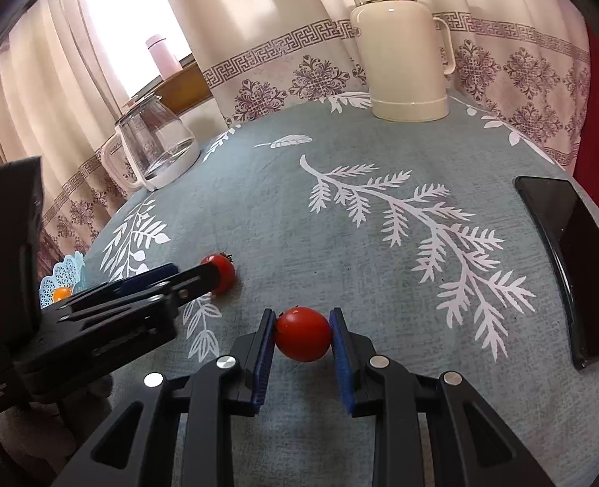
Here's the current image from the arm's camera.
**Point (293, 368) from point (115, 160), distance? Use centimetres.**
81.3 centimetres

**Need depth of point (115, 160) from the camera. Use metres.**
0.582 metres

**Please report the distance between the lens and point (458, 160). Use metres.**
0.194 metres

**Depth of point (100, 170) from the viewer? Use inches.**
24.4 inches

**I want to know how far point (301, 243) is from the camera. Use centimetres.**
18.8 centimetres

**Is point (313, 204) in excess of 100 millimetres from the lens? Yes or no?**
yes

